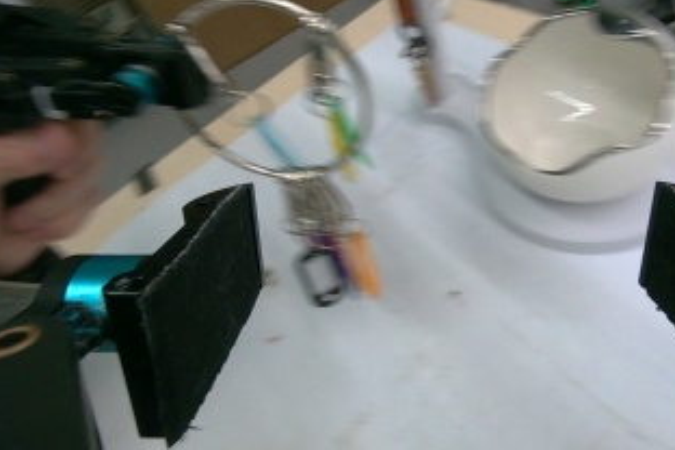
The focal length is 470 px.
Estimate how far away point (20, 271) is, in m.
0.24
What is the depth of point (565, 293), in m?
0.31
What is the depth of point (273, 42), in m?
1.96
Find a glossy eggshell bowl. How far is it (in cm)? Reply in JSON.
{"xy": [585, 113], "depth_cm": 36.8}
